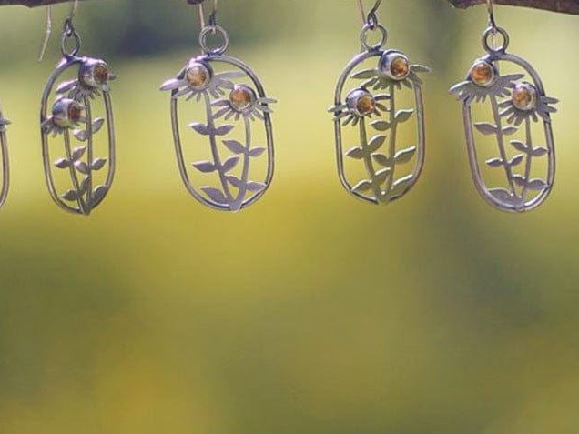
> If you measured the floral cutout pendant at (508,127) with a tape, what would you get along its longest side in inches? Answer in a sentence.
It's 1.3 inches long.
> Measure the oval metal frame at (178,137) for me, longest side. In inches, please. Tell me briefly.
1.1 inches.
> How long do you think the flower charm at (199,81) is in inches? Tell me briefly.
About 0.5 inches.
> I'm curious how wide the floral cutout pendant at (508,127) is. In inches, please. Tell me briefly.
0.6 inches wide.
